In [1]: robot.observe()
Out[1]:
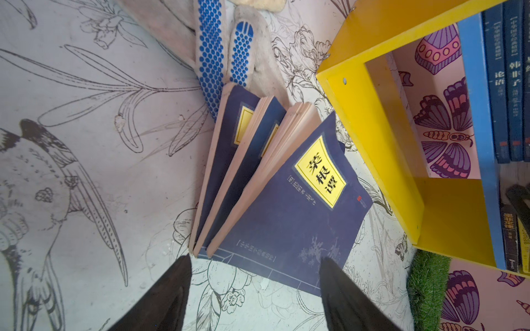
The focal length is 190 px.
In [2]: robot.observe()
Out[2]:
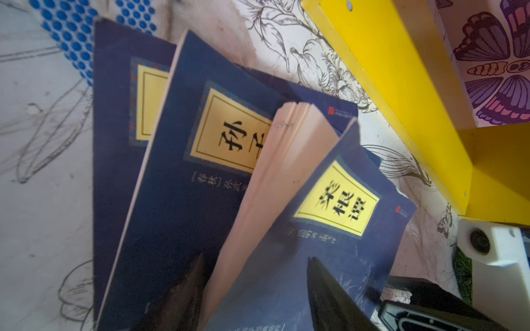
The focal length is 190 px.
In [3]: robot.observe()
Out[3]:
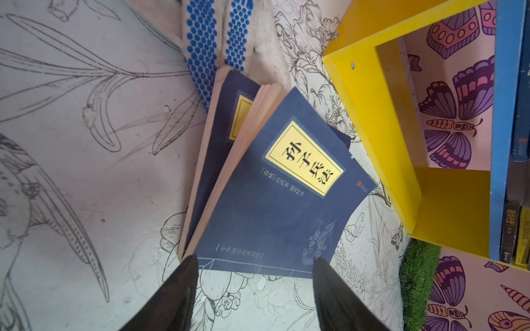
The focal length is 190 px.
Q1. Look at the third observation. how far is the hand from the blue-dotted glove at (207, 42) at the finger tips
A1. 134 millimetres

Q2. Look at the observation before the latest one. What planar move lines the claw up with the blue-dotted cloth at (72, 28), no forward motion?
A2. Left by 75 millimetres / up by 100 millimetres

